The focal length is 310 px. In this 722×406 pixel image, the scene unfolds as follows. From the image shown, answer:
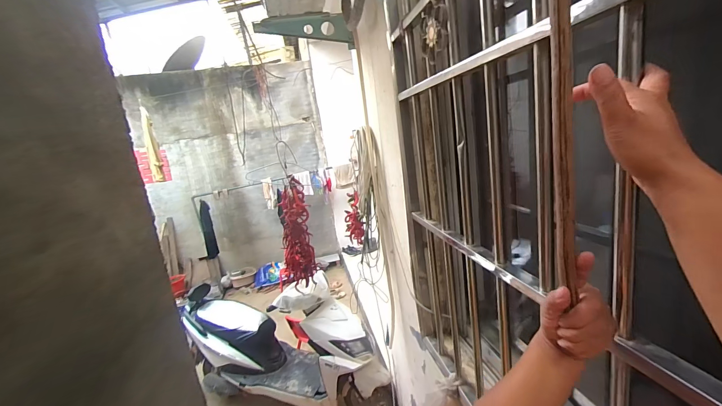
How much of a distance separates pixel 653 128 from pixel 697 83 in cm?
46.8

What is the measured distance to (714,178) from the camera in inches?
9.62

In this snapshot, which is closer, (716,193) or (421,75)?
(716,193)

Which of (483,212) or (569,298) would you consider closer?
(569,298)

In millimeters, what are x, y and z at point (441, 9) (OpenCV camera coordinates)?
(169, -409, 655)

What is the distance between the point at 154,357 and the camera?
3.719 ft

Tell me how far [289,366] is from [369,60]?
2121 mm

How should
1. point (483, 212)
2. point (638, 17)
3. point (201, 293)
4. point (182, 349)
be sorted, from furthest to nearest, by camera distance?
point (201, 293)
point (182, 349)
point (483, 212)
point (638, 17)

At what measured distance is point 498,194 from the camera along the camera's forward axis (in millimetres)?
600

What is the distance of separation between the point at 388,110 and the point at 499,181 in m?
0.643

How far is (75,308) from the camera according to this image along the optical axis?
0.868m

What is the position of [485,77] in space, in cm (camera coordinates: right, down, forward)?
(22.5, -22.6, 55.9)

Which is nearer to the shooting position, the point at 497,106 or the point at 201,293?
the point at 497,106

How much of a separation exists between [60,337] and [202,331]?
151.7 centimetres

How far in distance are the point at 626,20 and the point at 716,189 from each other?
0.631 ft

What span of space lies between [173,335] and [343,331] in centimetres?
100.5

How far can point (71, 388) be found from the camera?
814 millimetres

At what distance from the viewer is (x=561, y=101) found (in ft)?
0.987

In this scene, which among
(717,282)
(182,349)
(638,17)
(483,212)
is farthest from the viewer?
(182,349)

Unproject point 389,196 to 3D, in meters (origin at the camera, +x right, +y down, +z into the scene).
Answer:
(0.122, -0.026, 1.330)

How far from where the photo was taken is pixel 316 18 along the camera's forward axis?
1468mm

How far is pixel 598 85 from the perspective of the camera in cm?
27.2

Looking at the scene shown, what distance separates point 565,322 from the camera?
1.177 ft
